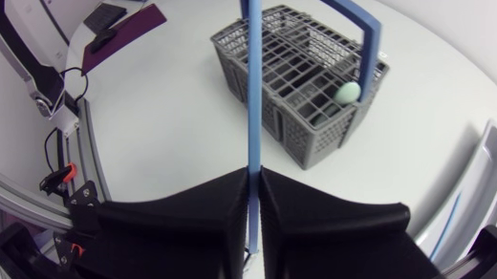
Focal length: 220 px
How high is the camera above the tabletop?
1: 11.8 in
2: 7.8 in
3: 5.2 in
1

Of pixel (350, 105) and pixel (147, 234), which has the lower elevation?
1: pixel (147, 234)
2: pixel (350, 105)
2

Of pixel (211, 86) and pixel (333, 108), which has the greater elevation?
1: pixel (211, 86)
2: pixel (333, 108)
2

